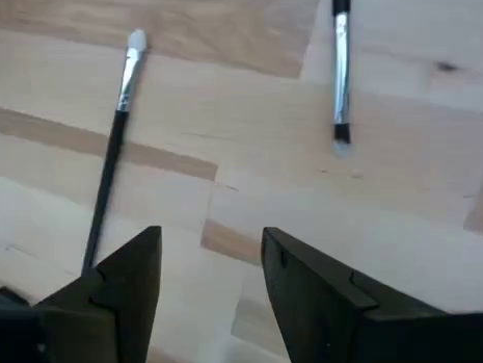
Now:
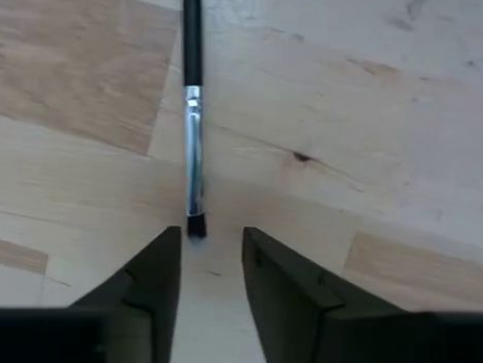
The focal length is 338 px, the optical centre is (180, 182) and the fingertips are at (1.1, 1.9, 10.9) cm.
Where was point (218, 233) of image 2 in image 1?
[364, 142]
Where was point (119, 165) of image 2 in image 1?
[276, 90]
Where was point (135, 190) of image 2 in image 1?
[288, 109]
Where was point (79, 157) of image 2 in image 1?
[243, 86]
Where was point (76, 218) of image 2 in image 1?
[239, 135]
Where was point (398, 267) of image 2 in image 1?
out of view
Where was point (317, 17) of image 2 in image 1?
out of view
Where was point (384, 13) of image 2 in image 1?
out of view
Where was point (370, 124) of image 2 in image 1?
out of view
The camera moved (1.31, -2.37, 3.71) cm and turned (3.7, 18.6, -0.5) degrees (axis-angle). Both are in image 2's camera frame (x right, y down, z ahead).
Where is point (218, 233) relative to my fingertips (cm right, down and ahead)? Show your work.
Same point in image 1: (364, 142)
Lens distortion: small
Corrected for the turn = (364, 142) rotated by (-3.7, -18.6, 0.5) degrees = (239, 168)
Shift in y = 168 - 233 = -65 px
Pixels from centre = 168 - 182 = -14 px
Depth = (focal length · move down - pixels from centre · move ahead) / shift = (338 · (-2.37) - (-14) · 3.71) / (-65) = (-801.06 - (-51.94)) / (-65) = -749.12 / (-65) = 11.5 cm
Right of the camera = (x - centre x) · depth / focal length = (218 - 180) · 11.5 / 338 = 1.3 cm
Down from the camera = (y - centre y) · depth / focal length = (233 - 182) · 11.5 / 338 = 1.7 cm
From the fingertips = (right, down, depth) - fingertips = (1.3, 1.7, 11.5) - (1.1, 1.9, 10.9) = (0.2, -0.2, 0.6) cm
If I closed now, would that point be between the fingertips? maybe
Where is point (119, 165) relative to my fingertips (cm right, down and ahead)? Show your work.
Same point in image 1: (276, 90)
Lens distortion: small
Corrected for the turn = (276, 90) rotated by (-3.7, -18.6, 0.5) degrees = (164, 116)
Shift in y = 116 - 165 = -49 px
Pixels from centre = 116 - 182 = -66 px
Depth = (focal length · move down - pixels from centre · move ahead) / shift = (338 · (-2.37) - (-66) · 3.71) / (-49) = (-801.06 - (-244.86)) / (-49) = -556.2 / (-49) = 11.4 cm
Right of the camera = (x - centre x) · depth / focal length = (119 - 180) · 11.4 / 338 = -2.1 cm
Down from the camera = (y - centre y) · depth / focal length = (165 - 182) · 11.4 / 338 = -0.6 cm
From the fingertips = (right, down, depth) - fingertips = (-2.1, -0.6, 11.4) - (1.1, 1.9, 10.9) = (-3.2, -2.5, 0.5) cm
If I closed now, would that point be between the fingertips? no
